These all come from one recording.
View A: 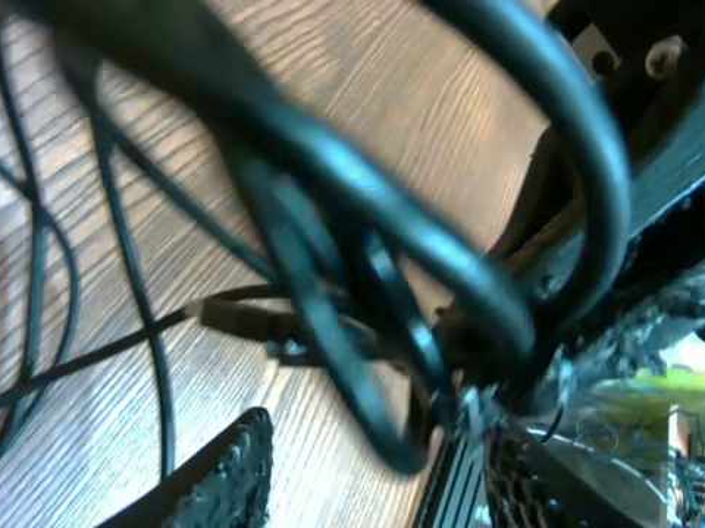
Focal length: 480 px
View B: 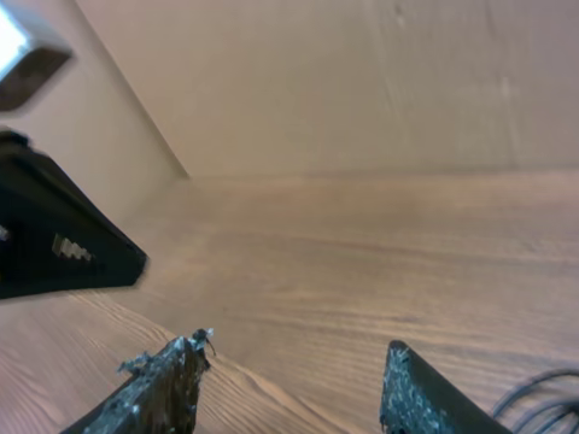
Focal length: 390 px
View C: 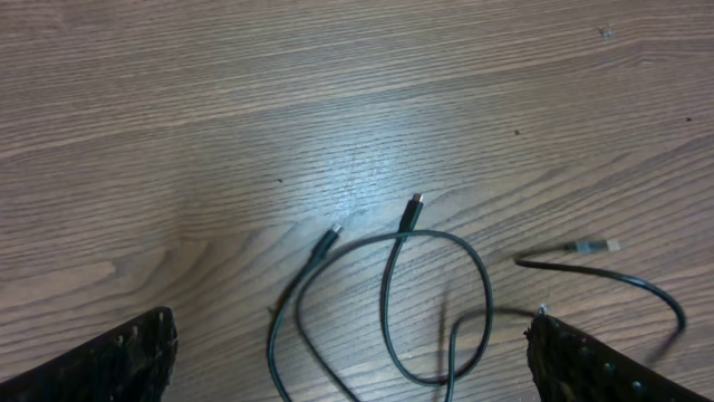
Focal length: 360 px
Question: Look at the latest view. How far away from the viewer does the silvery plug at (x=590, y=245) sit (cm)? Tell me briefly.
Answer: Maybe 32.2cm.

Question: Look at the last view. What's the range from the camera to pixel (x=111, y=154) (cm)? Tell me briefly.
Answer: Somewhere near 26.2cm.

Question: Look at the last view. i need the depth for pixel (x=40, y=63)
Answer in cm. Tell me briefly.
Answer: Approximately 25.8cm.

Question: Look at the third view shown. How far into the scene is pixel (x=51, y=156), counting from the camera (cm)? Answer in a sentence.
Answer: The camera is 25.6cm from pixel (x=51, y=156).

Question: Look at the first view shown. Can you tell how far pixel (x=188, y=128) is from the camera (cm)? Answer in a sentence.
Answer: The depth is 28.1cm.

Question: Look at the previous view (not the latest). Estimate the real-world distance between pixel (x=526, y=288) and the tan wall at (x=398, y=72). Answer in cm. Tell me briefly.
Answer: Estimated: 31.2cm.

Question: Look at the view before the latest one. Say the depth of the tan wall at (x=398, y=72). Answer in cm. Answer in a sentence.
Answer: It's 51.7cm away.

